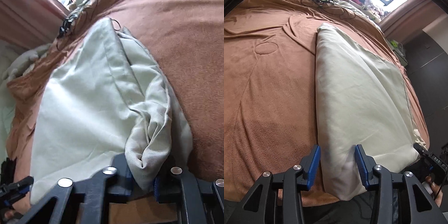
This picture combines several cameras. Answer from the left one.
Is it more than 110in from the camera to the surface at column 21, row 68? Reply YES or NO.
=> NO.
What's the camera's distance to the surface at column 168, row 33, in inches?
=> Close to 7.4in.
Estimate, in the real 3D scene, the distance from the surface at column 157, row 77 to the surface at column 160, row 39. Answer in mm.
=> Just about 101mm.
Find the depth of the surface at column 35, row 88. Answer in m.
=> About 0.978m from the camera.
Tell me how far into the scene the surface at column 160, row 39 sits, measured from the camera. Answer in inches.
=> Roughly 7.7in from the viewpoint.
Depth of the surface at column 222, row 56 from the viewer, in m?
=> Close to 0.112m.
